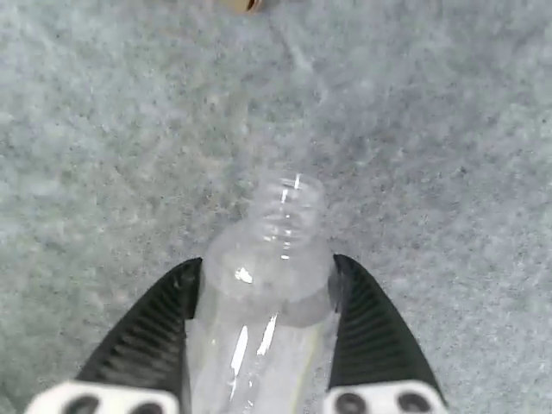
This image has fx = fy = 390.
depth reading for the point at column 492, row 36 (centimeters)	16.0
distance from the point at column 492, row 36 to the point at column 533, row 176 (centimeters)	6.7
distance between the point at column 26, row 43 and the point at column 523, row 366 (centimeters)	28.0
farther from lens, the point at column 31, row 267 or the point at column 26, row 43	point at column 31, row 267
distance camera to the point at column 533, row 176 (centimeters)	18.2
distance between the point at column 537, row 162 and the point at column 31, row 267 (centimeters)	22.7
